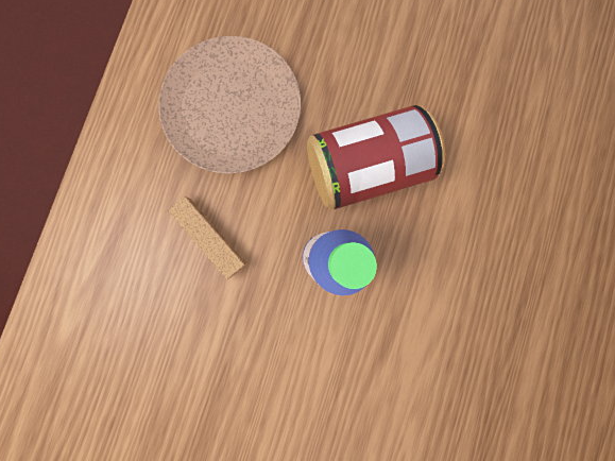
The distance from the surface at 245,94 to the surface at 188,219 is 14.9 centimetres.
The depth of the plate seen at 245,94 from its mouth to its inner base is 1.2 centimetres.
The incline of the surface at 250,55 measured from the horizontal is 28 deg.
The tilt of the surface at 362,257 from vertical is 90 deg.
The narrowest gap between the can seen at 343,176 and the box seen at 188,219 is 9.7 centimetres.
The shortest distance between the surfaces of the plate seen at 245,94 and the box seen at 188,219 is 3.3 centimetres.
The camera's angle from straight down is 5 deg.
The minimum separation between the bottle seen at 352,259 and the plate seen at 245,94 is 9.0 centimetres.
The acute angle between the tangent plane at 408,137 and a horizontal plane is 4 deg.
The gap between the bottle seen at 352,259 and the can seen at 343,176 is 2.1 centimetres.
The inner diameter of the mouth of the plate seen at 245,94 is 14.6 centimetres.
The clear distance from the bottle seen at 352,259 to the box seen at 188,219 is 5.8 centimetres.
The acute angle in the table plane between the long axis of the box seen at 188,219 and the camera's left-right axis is 48 deg.
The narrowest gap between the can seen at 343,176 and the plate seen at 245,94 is 2.2 centimetres.
